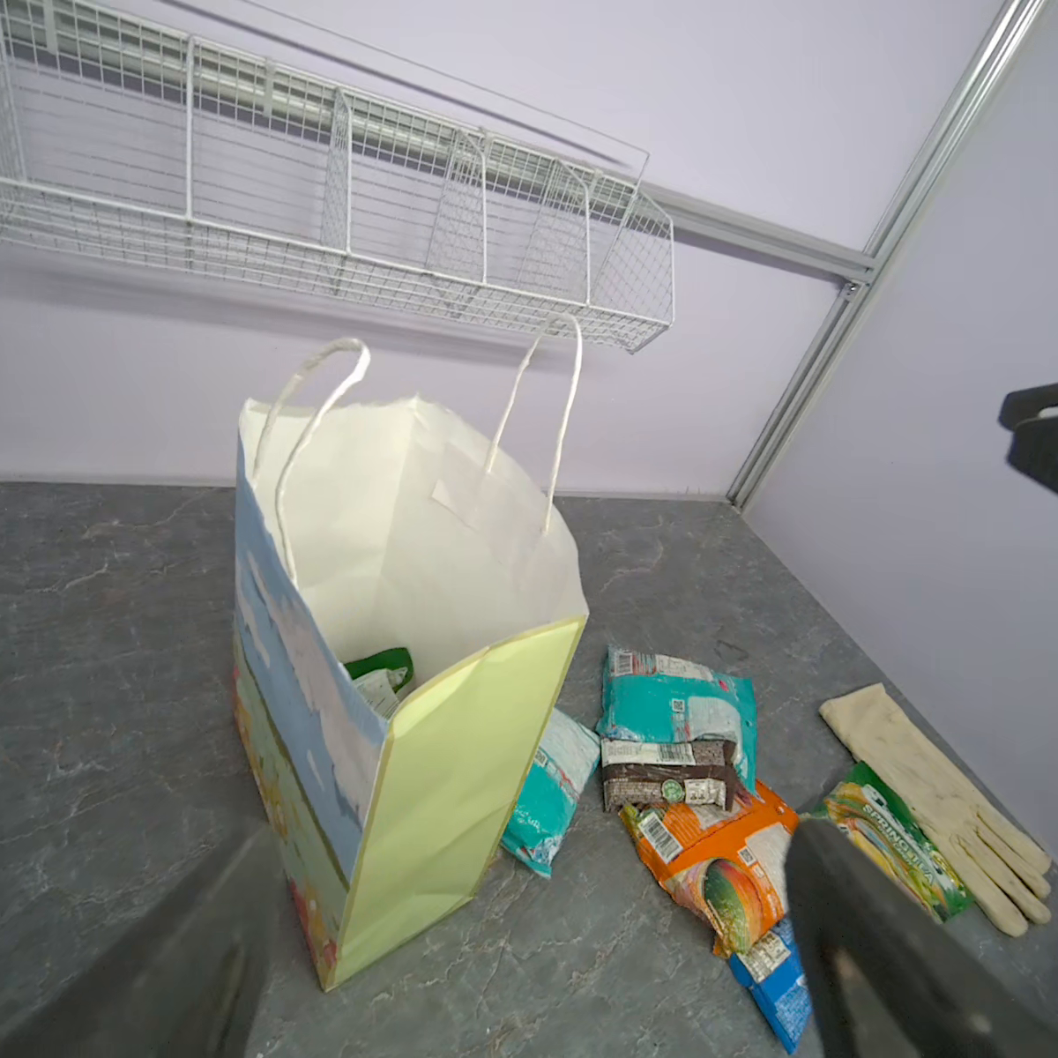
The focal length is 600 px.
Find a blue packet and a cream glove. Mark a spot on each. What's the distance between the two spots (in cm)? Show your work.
Blue packet: pixel (667, 699), depth ≈ 58.3 cm
Cream glove: pixel (997, 861), depth ≈ 59.3 cm
Offset across the image ≈ 36.6 cm
Depth offset = 59.3 - 58.3 = 1.0 cm
Distance = √(offset across the image² + depth offset²) = √(36.6² + 1.0²) = 36.6 cm
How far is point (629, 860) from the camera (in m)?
0.49
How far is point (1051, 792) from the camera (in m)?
0.71
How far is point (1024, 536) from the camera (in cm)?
73.4
